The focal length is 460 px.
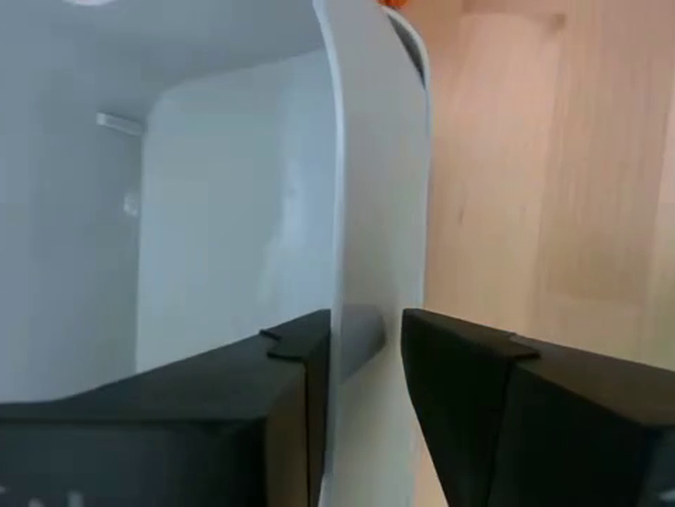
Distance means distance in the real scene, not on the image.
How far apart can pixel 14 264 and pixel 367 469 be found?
0.151 m

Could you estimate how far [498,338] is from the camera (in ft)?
0.253

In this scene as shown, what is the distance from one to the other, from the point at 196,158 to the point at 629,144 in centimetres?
19.0

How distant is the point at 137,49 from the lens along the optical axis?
18.1cm

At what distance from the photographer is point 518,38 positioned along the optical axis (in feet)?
0.703

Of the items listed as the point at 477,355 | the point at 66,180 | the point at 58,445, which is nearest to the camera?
the point at 58,445

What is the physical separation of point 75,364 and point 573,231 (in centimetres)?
22.6

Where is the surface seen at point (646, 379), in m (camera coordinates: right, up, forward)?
(0.037, -0.015, 0.055)

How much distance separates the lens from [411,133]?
134mm

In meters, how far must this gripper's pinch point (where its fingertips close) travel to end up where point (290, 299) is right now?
0.076

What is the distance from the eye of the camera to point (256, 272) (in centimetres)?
18.8

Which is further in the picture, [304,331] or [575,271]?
[575,271]

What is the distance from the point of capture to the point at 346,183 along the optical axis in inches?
3.58

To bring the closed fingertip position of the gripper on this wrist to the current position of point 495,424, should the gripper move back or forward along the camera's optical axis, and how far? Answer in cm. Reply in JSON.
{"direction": "back", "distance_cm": 4.5}

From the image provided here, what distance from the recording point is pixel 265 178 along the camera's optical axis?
0.611ft

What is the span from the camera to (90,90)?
18.5cm

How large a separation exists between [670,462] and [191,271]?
0.189m

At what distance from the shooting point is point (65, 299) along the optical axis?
0.610 ft

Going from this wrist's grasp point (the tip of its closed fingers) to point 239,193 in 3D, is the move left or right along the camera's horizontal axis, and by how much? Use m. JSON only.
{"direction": "left", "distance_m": 0.048}

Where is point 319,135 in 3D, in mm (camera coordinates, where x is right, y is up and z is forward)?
(-7, 45, 176)

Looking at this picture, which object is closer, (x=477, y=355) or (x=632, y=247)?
(x=477, y=355)

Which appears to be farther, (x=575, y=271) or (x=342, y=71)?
(x=575, y=271)

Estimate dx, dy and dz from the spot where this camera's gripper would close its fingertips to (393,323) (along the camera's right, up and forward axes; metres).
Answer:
(0.007, 0.002, 0.008)

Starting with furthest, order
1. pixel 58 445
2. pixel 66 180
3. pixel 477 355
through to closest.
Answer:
pixel 66 180 → pixel 477 355 → pixel 58 445

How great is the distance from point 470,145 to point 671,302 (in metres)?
0.109

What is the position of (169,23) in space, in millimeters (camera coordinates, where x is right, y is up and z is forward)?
(-63, 86, 169)

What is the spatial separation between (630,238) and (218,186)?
181 millimetres
